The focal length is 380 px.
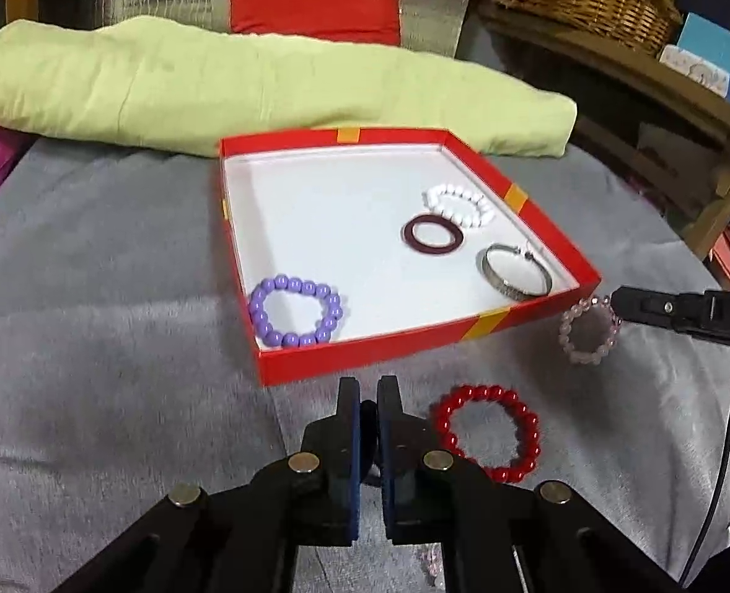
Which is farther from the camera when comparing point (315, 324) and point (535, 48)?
point (535, 48)

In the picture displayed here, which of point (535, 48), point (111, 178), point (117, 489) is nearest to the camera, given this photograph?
point (117, 489)

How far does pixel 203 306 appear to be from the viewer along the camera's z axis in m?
0.23

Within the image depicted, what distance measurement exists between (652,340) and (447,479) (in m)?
0.31

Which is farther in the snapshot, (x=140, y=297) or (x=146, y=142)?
(x=146, y=142)

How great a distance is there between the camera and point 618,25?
49.4 cm

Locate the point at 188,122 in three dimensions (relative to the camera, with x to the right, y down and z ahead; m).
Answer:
(-0.177, -0.173, 0.322)

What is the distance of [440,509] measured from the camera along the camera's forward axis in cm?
6.9

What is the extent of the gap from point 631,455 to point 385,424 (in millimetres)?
205

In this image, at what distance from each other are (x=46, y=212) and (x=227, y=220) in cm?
21.3

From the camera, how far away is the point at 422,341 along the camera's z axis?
0.21 metres

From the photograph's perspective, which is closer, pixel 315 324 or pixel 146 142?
pixel 315 324

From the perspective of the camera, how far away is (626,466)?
181 millimetres

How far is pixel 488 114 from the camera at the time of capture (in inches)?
17.84

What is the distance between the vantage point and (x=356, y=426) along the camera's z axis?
9.5 centimetres

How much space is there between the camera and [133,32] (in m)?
0.41

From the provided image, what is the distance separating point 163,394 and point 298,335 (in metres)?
0.08

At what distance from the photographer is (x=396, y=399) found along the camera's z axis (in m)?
0.11

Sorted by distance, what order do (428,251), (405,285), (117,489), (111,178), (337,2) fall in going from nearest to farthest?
(117,489) → (405,285) → (428,251) → (111,178) → (337,2)

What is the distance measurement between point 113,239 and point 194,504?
10.56 inches

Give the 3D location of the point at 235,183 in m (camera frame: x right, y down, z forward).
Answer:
(-0.118, -0.102, 0.322)

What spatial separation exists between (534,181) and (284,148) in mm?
317

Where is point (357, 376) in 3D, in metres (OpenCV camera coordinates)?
(-0.004, 0.044, 0.207)
